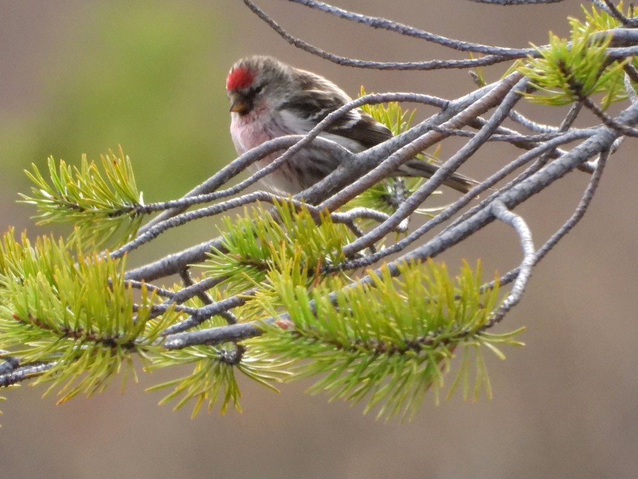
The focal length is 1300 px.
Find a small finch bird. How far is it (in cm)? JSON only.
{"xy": [299, 112], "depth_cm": 59.7}
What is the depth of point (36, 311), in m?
0.339
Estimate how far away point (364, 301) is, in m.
0.322
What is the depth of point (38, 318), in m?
0.339
